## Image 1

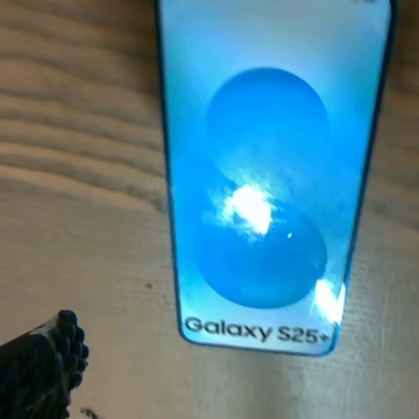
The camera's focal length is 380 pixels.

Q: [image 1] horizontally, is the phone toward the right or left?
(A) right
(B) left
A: A
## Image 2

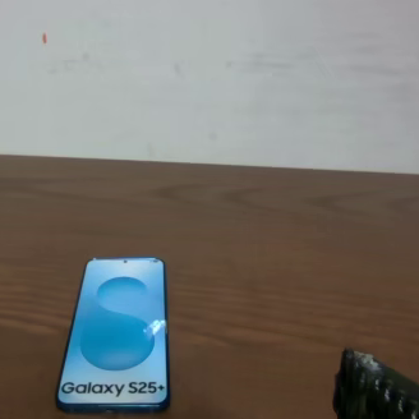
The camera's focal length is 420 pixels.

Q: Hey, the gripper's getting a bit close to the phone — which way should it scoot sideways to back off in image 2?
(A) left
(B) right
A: B
